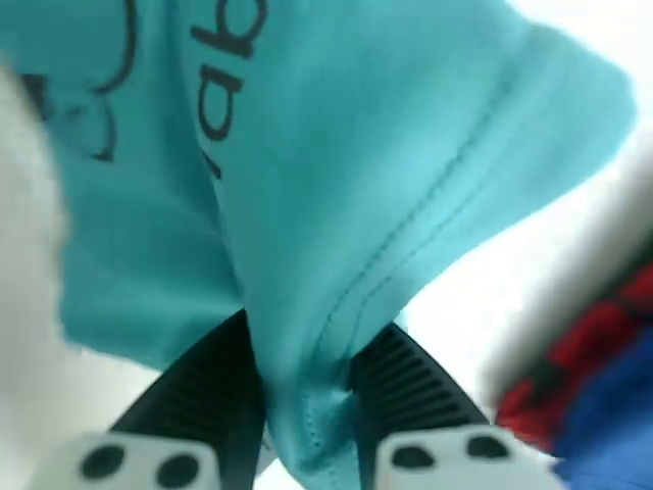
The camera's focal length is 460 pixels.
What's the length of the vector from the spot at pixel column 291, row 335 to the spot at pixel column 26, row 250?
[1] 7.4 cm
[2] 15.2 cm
[2] 15.2 cm
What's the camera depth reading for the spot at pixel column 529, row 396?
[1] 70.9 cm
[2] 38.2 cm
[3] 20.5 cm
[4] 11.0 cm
[3] 20.5 cm
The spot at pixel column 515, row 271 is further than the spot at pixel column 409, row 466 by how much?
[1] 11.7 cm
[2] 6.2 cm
[1] 11.7 cm
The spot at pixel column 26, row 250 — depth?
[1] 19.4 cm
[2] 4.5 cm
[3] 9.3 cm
[1] 19.4 cm
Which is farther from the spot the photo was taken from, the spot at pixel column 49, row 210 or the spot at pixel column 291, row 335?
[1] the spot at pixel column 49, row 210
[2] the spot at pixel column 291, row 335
[1] the spot at pixel column 49, row 210
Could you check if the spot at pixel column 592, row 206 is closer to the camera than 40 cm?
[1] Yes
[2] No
[1] Yes
